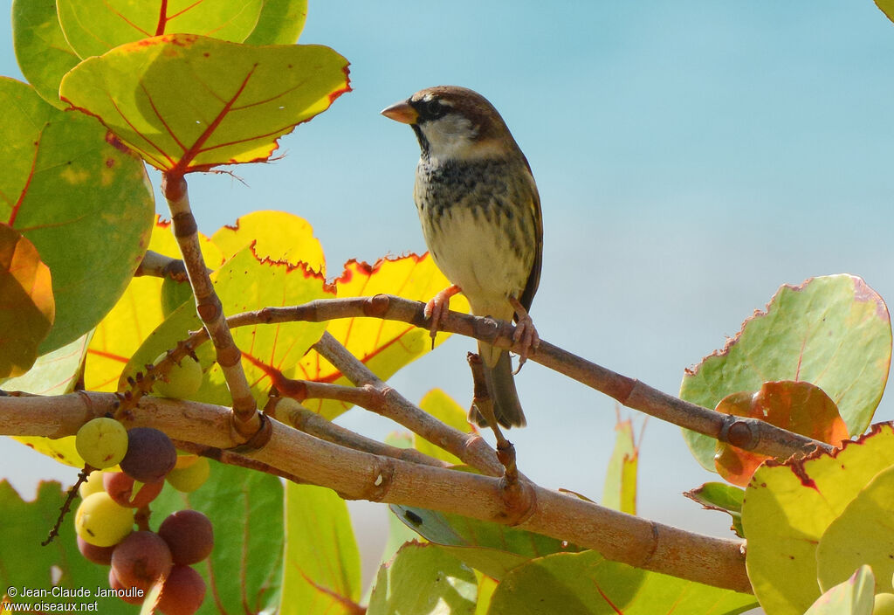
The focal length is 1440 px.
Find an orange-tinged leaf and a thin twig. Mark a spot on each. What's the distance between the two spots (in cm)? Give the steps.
Orange-tinged leaf: pixel (205, 96), depth ≈ 50.1 cm
Thin twig: pixel (559, 362), depth ≈ 61.8 cm
Gap across the image ≈ 16.4 cm
Depth gap = 61.8 − 50.1 = 11.7 cm
Distance = √(gap across the image² + depth gap²) = √(16.4² + 11.7²) = 20.1 cm
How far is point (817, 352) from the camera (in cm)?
69.0
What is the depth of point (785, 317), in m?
0.705
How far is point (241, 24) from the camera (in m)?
0.560
